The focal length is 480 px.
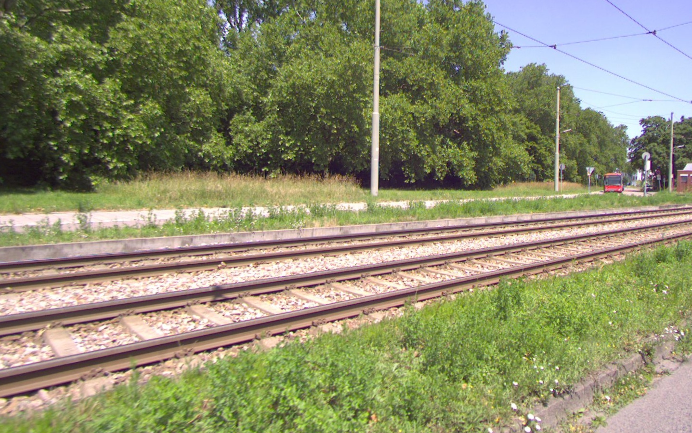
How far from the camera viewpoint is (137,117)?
22772 mm

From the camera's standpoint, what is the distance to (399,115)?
3669 centimetres

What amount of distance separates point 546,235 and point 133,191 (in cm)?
1425

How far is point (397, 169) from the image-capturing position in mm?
59536

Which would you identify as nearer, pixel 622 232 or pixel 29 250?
pixel 29 250

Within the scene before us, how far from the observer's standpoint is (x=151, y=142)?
86.3ft

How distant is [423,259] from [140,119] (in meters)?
19.4

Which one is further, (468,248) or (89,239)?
(468,248)

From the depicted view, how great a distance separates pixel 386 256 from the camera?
8638 millimetres

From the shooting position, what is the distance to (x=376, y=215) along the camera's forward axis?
1357cm

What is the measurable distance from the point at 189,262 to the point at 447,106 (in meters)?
37.7

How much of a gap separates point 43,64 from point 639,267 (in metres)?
27.3

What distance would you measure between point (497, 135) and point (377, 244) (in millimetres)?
41926

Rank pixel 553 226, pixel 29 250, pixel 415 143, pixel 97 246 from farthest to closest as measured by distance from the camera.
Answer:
1. pixel 415 143
2. pixel 553 226
3. pixel 97 246
4. pixel 29 250

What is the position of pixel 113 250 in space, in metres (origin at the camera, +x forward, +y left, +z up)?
(8.50, 3.97, -0.55)

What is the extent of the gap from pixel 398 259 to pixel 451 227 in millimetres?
6198

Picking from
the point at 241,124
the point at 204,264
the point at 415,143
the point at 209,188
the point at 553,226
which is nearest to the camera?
the point at 204,264

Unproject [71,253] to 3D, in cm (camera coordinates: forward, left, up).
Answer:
(810, 444, -56)

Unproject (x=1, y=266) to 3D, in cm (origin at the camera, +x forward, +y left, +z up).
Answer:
(690, 470, -65)

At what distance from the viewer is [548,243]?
10.6 m

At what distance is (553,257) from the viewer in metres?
9.01

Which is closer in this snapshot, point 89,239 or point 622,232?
point 89,239

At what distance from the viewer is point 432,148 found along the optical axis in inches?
1634
